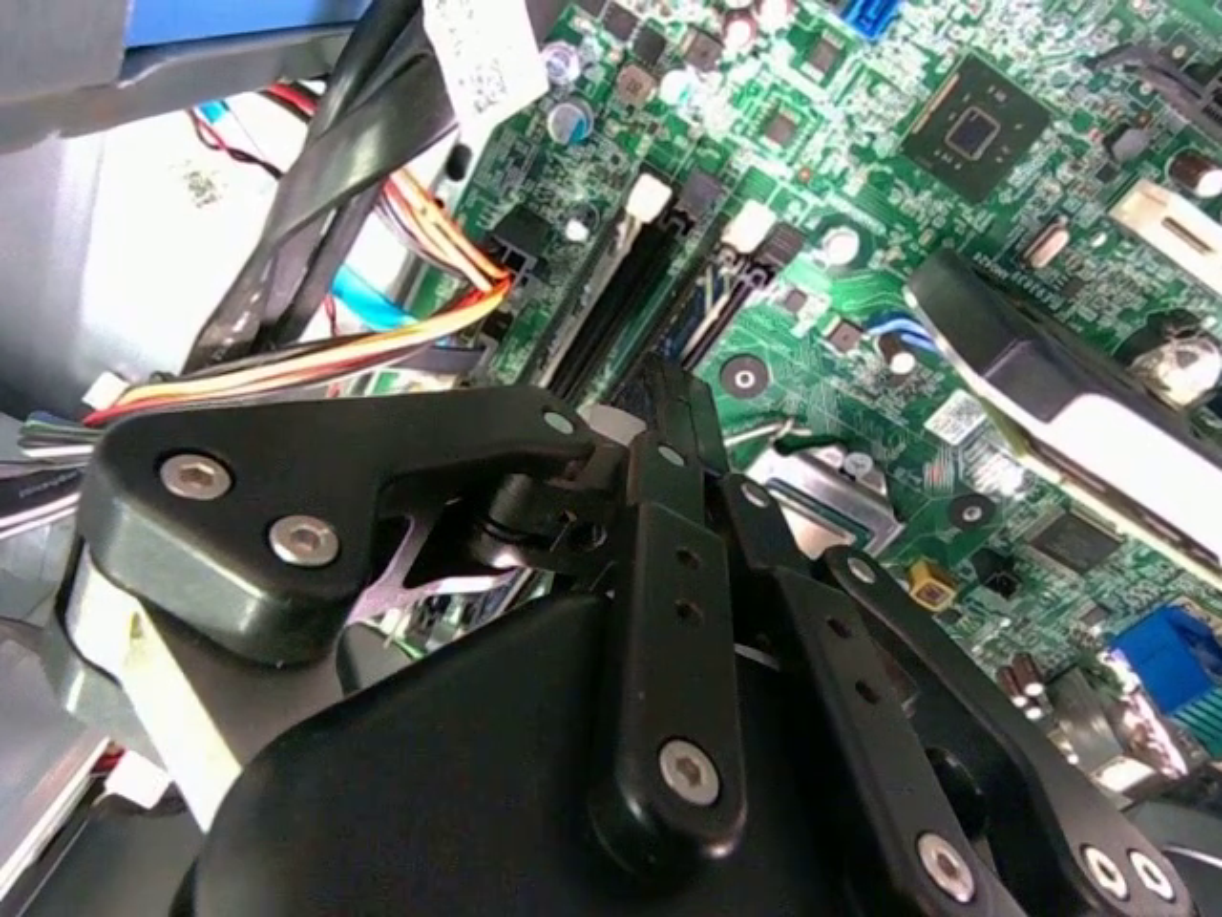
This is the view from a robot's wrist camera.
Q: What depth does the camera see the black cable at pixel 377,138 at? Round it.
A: Around 0.10 metres.
